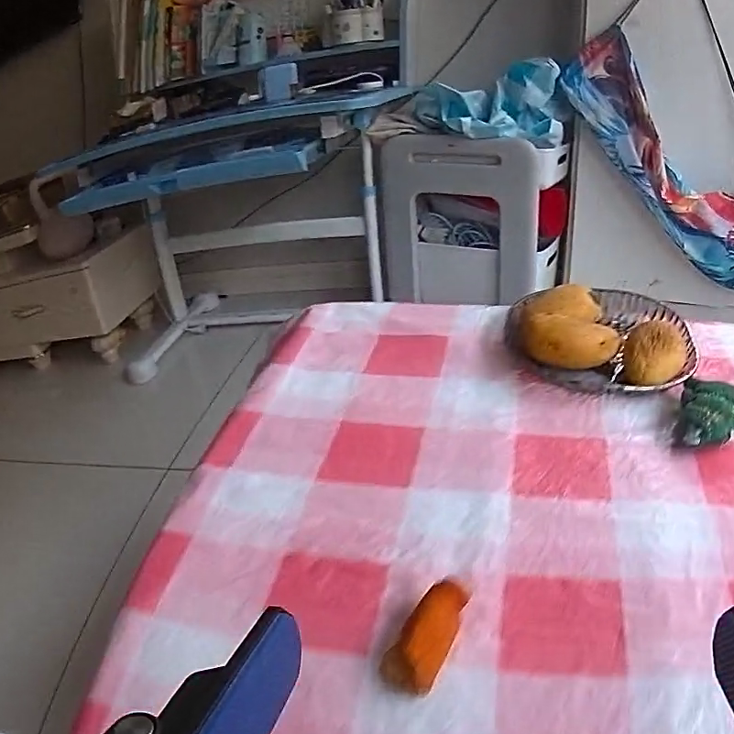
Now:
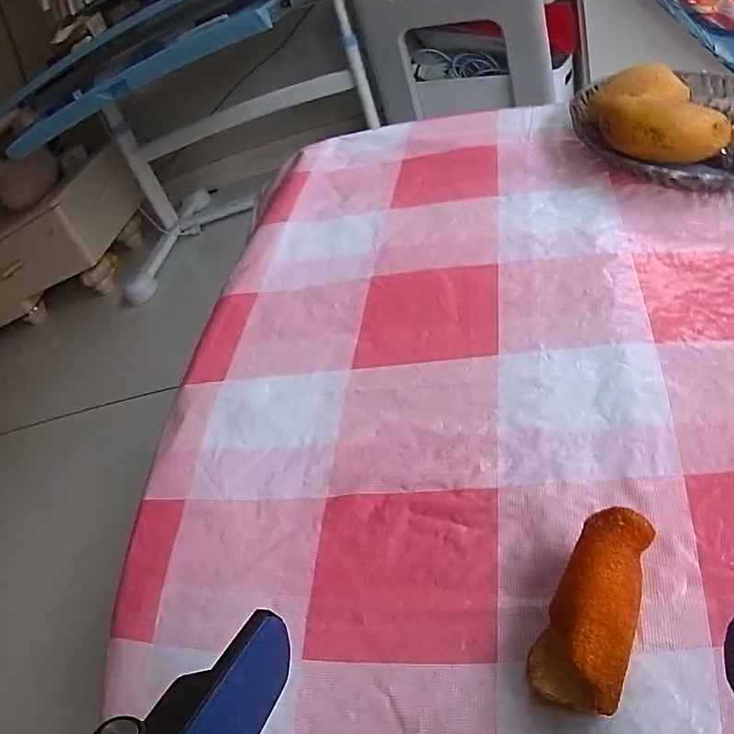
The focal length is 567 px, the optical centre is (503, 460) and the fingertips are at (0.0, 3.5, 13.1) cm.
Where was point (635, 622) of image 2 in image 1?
[449, 647]
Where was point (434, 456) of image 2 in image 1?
[356, 540]
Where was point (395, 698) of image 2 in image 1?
[303, 667]
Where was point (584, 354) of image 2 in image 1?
[463, 495]
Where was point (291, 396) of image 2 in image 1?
[274, 487]
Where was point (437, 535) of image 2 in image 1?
[347, 584]
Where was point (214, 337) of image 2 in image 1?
[227, 436]
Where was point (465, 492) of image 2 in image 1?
[370, 563]
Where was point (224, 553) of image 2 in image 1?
[213, 571]
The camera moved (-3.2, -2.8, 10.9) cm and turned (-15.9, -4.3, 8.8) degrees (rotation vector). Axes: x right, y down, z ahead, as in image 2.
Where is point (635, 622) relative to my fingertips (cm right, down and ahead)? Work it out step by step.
Same point in image 1: (449, 647)
Lens distortion: small
With the camera's turn undone = (449, 647) rotated by (15.9, 4.3, -8.8) degrees = (509, 486)
Parallax in y = 486 − 622 = -136 px
Pixels from centre = 486 − 460 = 26 px
Depth = (focal length × move down − pixels from centre × move ahead) / parallax = (567 × (-2.8) − 26 × 10.9) / (-136) = (-1587.6 − 283.4) / (-136) = -1871 / (-136) = 13.8 cm
Right of the camera ≈ 3.4 cm
Down from the camera ≈ 4.2 cm
From the fingertips = (right, down, depth) − fingertips = (3.4, 4.2, 13.8) − (0.0, 3.5, 13.1) = (3.4, 0.7, 0.7) cm
Between the fingers? maybe
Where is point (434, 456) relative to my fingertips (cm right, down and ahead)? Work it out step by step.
Same point in image 1: (356, 540)
Lens distortion: too large to triangulate
Depth by eye ≈ 18.3 cm
Right of the camera = (x − centre x) × depth / focal length = (434 − 503) × 18.3 / 567 = -2.2 cm
Down from the camera = (y − centre y) × depth / focal length = (456 − 460) × 18.3 / 567 = -0.1 cm
From the fingertips = (right, down, depth) − fingertips = (-2.2, -0.1, 18.3) − (0.0, 3.5, 13.1) = (-2.2, -3.6, 5.2) cm
Between the fingers? no
